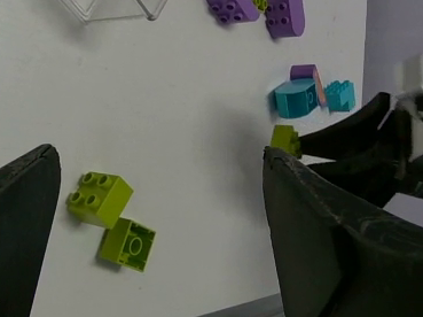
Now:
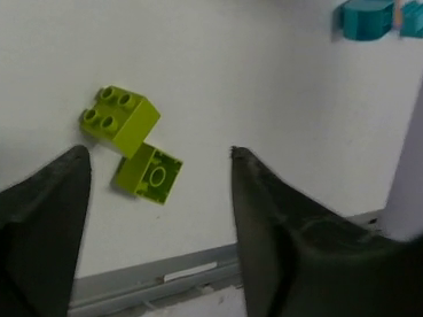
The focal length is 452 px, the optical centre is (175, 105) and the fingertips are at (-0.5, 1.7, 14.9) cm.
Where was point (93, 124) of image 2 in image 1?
[78, 204]
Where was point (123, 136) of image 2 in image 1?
[104, 210]
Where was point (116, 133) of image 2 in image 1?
[98, 208]
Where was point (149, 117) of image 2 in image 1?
[124, 193]
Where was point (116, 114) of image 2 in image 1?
[97, 193]
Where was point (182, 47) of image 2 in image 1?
[145, 136]
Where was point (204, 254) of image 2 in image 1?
out of view
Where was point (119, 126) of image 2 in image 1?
[101, 202]
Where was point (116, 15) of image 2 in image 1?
[89, 114]
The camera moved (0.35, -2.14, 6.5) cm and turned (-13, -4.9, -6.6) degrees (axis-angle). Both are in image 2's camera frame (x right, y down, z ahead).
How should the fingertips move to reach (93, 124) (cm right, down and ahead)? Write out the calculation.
Same point in image 1: (78, 204)
Lens distortion: small
With the camera's turn undone = (78, 204) rotated by (13, 4.9, 6.6) degrees = (115, 90)
Parallax in y = 90 - 124 = -34 px
Pixels from centre = 90 - 105 = -15 px
Depth = (focal length · move down - pixels from centre · move ahead) / parallax = (452 · (-2.14) - (-15) · 6.5) / (-34) = (-967.28 - (-97.5)) / (-34) = -869.78 / (-34) = 25.6 cm
Right of the camera = (x - centre x) · depth / focal length = (93 - 175) · 25.6 / 452 = -4.6 cm
Down from the camera = (y - centre y) · depth / focal length = (124 - 105) · 25.6 / 452 = 1.1 cm
From the fingertips = (right, down, depth) - fingertips = (-4.6, 1.1, 25.6) - (-0.5, 1.7, 14.9) = (-4.1, -0.6, 10.7) cm
Between the fingers? no
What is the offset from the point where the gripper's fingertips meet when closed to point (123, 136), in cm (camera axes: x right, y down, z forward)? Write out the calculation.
Same point in image 1: (104, 210)
Lens distortion: small
With the camera's turn undone = (104, 210) rotated by (13, 4.9, 6.6) degrees = (139, 99)
Parallax in y = 99 - 136 = -37 px
Pixels from centre = 99 - 105 = -6 px
Depth = (focal length · move down - pixels from centre · move ahead) / parallax = (452 · (-2.14) - (-6) · 6.5) / (-37) = (-967.28 - (-39)) / (-37) = -928.28 / (-37) = 25.1 cm
Right of the camera = (x - centre x) · depth / focal length = (123 - 175) · 25.1 / 452 = -2.9 cm
Down from the camera = (y - centre y) · depth / focal length = (136 - 105) · 25.1 / 452 = 1.7 cm
From the fingertips = (right, down, depth) - fingertips = (-2.9, 1.7, 25.1) - (-0.5, 1.7, 14.9) = (-2.4, 0.0, 10.2) cm
Between the fingers? no
